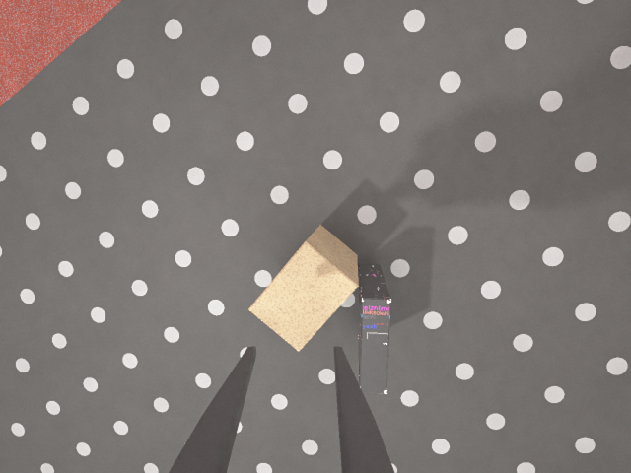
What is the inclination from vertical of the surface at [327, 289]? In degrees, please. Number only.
90
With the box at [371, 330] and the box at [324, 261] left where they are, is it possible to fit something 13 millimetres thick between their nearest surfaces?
Nope
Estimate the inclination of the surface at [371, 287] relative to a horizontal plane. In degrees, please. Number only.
90
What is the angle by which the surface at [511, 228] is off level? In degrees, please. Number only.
0
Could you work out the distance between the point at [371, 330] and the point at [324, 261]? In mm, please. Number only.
50
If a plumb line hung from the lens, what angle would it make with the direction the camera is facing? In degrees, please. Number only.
11
